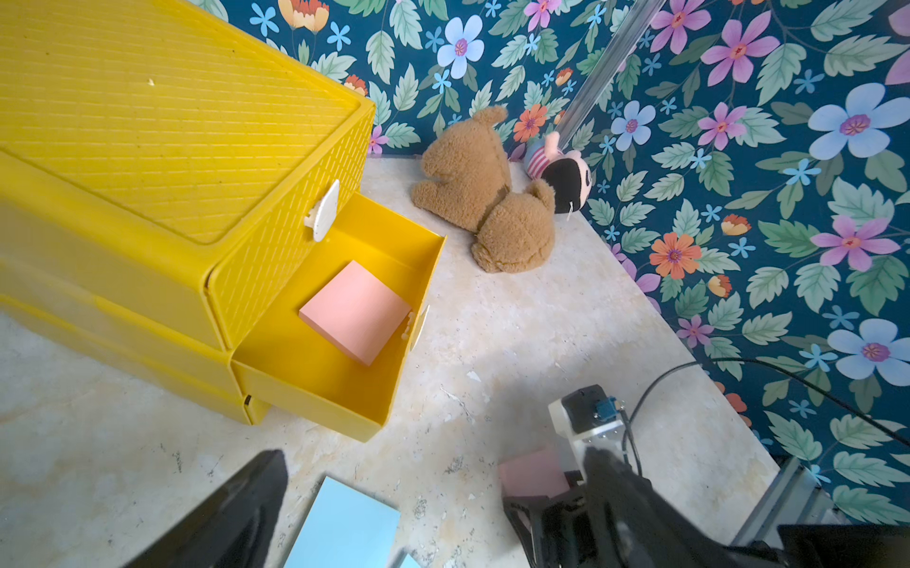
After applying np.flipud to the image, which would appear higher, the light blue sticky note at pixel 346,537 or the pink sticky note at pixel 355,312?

The light blue sticky note

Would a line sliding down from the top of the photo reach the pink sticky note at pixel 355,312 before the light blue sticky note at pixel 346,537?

Yes

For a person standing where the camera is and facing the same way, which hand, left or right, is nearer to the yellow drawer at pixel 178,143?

Left

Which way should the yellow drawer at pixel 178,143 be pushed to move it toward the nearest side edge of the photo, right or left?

Left

